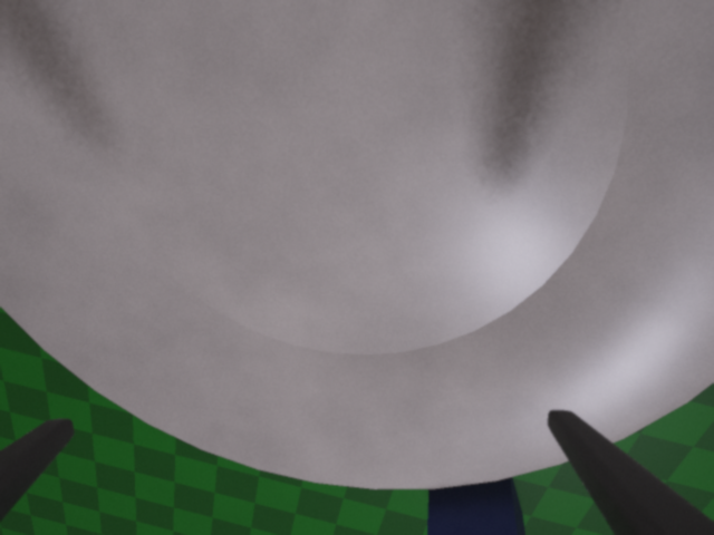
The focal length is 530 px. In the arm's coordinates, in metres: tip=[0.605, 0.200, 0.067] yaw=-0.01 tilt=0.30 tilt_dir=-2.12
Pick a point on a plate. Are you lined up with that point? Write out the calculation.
Plate: pixel (365, 222)
Where the gripper would land: (356, 269)
Gap right in the image ≈ 0.003 m
Gap up in the image ≈ 0.017 m
Image right, in the arm's axes = (cos(yaw), sin(yaw)) = (cos(-0.01), sin(-0.01)) = (1.000, -0.010)
Image up, in the arm's axes = (-sin(yaw), cos(yaw)) = (0.010, 1.000)
Move = gap right × image right + gap up × image up = 0.003 × (1.000, -0.010) + 0.017 × (0.010, 1.000) = (0.003, 0.017) m
Target = tip + move = (0.605, 0.200) + (0.003, 0.017) = (0.608, 0.217) m
Distance to move = √(0.003² + 0.017²) = 0.017 m
Lined up (within 0.02 m)? 0.017 < 0.02, so yes
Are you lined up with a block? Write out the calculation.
Block: pixel (475, 509)
Where the gripper would land: (356, 269)
Gap right in the image ≈ 0.045 m
Gap up in the image ≈ -0.090 m
Image right, in the arm's axes = (cos(yaw), sin(yaw)) = (cos(-0.01), sin(-0.01)) = (1.000, -0.010)
Image up, in the arm's axes = (-sin(yaw), cos(yaw)) = (0.010, 1.000)
Move = gap right × image right + gap up × image up = 0.045 × (1.000, -0.010) + (-0.090) × (0.010, 1.000) = (0.044, -0.090) m
Target = tip + move = (0.605, 0.200) + (0.044, -0.090) = (0.649, 0.110) m
Distance to move = √(0.044² + (-0.090)²) = 0.100 m
Lined up (within 0.02 m)? 0.100 ≥ 0.02, so no
